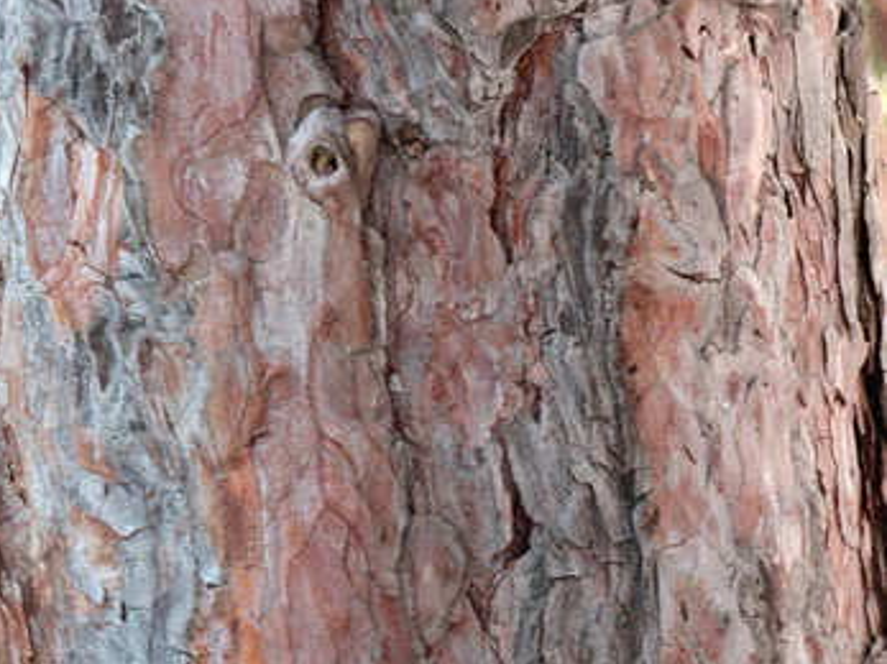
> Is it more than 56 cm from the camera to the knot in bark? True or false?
True
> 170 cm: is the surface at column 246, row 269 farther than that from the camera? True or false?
False
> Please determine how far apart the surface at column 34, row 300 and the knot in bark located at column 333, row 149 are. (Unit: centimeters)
Around 11.8 cm
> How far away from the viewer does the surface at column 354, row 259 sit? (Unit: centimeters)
Around 89.3 cm
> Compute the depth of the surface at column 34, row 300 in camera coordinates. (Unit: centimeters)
Around 90.1 cm
